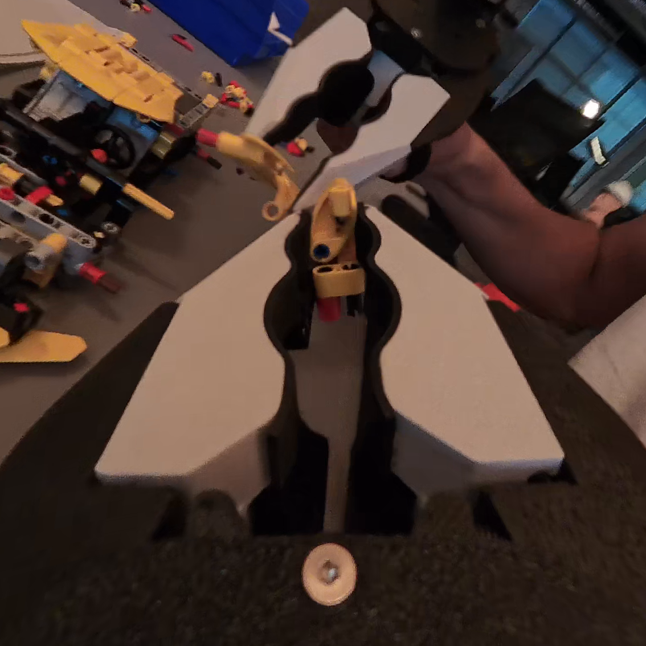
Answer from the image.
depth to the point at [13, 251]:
15.8 cm.
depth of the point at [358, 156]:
19.1 cm.
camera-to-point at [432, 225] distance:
53.6 cm.
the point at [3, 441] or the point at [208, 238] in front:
The point at [3, 441].
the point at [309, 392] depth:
24.7 cm.
